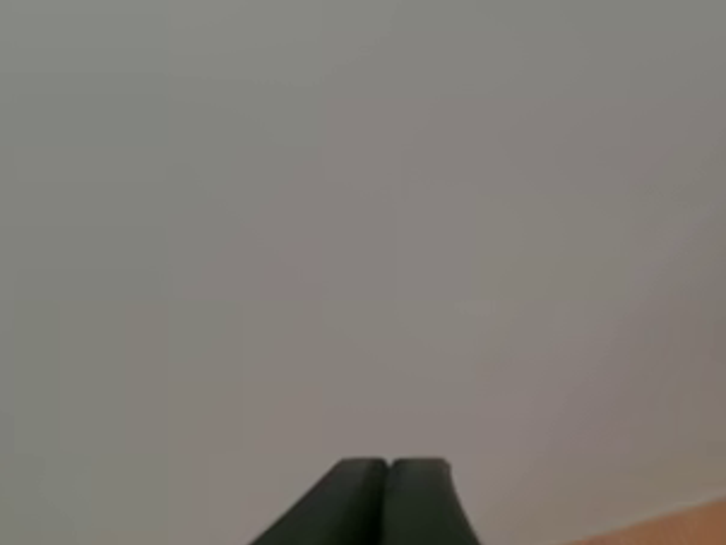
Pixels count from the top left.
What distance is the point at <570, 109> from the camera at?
358mm
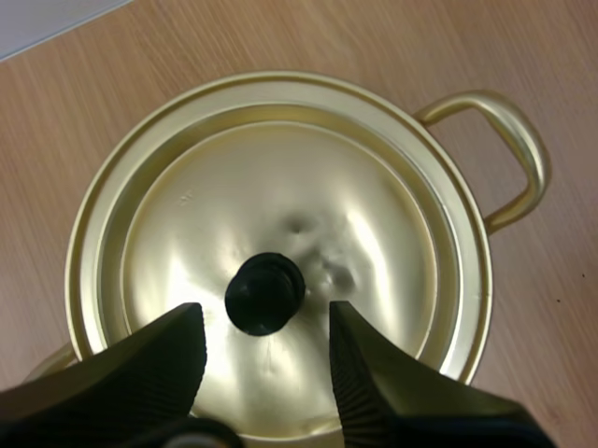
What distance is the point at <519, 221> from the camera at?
208mm
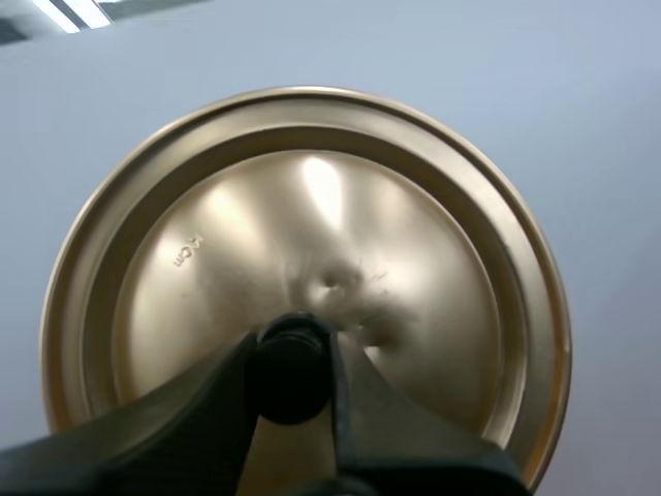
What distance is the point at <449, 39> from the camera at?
399mm
